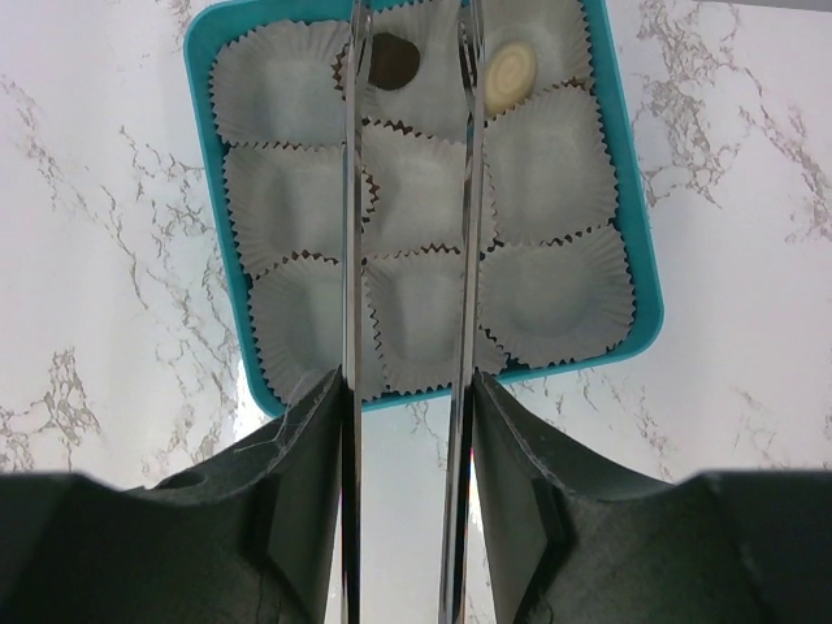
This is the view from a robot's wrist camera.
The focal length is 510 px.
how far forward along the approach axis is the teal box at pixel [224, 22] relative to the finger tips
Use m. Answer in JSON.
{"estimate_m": 0.17}
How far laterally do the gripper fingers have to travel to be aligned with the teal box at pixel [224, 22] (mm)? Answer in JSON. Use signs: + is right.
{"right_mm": -83}
